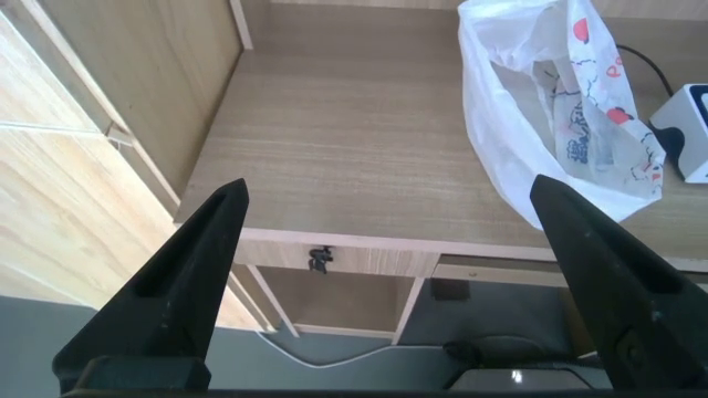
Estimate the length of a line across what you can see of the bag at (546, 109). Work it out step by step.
Physical size ≈ 21.8 cm
Edge pixels: (471, 143), (625, 74)
Apparent size = √((625 − 471)² + (143 − 74)²) = 169 px
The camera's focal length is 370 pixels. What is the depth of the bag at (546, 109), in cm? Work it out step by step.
Depth = focal length × physical size / apparent size = 370 × 21.8 / 169 = 47.7 cm
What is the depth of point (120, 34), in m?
0.332
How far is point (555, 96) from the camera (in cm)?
51.1
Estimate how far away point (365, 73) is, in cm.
55.3
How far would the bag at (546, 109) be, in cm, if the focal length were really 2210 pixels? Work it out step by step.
Depth = focal length × physical size / apparent size = 2210 × 21.8 / 169 = 285.1 cm
